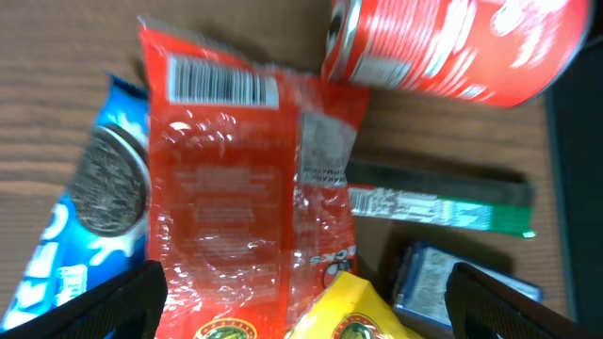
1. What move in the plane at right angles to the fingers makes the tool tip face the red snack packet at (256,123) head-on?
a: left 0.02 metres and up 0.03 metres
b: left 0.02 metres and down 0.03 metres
a
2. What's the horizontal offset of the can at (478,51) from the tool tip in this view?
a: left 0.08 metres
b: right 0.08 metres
b
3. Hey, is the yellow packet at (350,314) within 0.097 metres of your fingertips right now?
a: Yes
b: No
a
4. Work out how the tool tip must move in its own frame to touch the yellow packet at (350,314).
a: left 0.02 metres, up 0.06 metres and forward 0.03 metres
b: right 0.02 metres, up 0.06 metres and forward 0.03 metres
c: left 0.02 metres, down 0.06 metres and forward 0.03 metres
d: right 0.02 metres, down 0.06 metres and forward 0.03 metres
d
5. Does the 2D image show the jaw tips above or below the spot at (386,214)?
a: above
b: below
b
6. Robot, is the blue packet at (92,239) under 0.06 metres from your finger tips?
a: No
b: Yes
a
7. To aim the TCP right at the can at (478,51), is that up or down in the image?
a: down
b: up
b
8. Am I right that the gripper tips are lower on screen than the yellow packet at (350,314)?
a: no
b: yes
a
